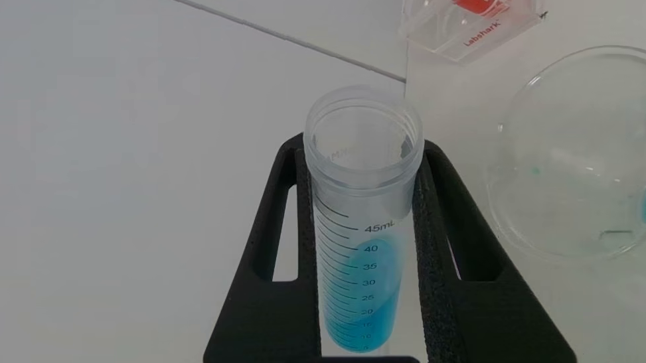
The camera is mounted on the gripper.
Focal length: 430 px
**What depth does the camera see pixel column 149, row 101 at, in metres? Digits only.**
0.364

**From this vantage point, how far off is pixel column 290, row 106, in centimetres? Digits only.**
41.5

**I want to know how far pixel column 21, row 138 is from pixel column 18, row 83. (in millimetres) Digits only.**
45

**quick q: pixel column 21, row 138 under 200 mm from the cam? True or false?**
false

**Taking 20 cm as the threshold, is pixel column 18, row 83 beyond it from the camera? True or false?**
true

